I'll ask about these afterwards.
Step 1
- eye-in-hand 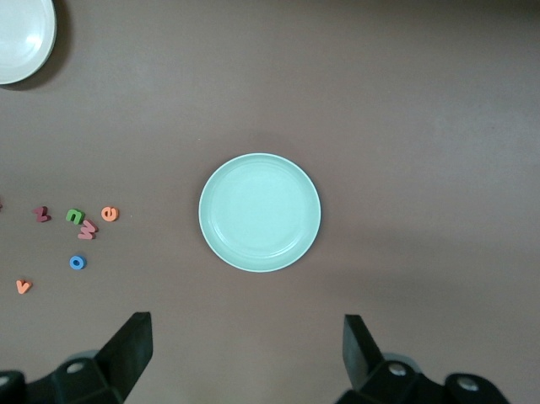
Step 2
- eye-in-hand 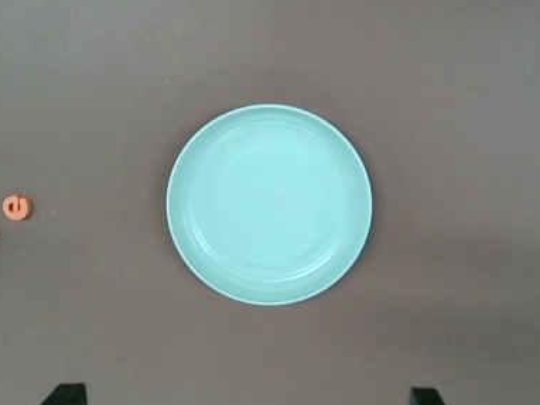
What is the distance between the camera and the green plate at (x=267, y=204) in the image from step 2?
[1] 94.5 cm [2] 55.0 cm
2
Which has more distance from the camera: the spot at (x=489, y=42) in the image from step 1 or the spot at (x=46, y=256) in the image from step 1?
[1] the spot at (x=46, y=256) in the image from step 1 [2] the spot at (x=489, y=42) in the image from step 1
1
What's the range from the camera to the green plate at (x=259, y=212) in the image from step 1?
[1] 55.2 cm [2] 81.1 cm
1
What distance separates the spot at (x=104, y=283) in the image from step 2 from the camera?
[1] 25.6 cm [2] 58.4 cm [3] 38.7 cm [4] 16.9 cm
2
